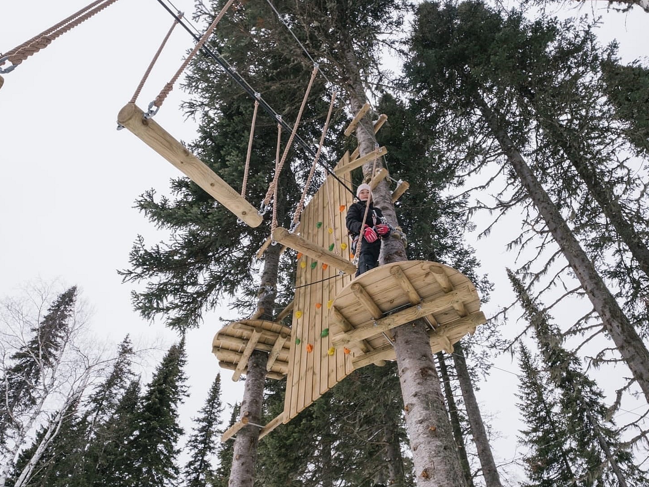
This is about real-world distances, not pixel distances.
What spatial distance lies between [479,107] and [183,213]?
21.2 feet

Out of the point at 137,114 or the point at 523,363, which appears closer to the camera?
the point at 137,114

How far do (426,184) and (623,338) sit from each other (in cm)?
454

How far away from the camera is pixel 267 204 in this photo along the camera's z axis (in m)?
3.83

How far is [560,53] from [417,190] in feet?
13.4

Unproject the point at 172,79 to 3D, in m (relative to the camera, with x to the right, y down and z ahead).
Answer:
(-1.01, -1.10, 2.78)

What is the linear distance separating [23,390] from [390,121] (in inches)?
598

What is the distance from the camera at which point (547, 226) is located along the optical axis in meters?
6.67

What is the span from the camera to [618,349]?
5.31m

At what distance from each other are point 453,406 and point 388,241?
600cm

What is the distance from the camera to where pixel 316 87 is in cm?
827

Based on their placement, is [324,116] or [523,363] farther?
[523,363]

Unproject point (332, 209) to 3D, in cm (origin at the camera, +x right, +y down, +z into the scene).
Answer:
(12, -49, 592)

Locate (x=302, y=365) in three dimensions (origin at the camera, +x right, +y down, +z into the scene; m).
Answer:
(-0.26, 1.49, 5.00)

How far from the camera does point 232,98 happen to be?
27.8 feet

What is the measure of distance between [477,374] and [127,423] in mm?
11202

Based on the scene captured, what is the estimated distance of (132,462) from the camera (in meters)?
12.9

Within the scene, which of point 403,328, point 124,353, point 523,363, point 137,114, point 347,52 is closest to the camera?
point 137,114

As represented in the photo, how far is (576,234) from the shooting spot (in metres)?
7.30

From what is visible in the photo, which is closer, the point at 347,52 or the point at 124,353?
the point at 347,52

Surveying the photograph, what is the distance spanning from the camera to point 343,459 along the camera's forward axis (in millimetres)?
7793

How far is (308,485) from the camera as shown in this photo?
23.9 feet

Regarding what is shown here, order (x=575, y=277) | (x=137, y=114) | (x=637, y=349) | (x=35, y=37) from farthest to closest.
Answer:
(x=575, y=277), (x=637, y=349), (x=137, y=114), (x=35, y=37)
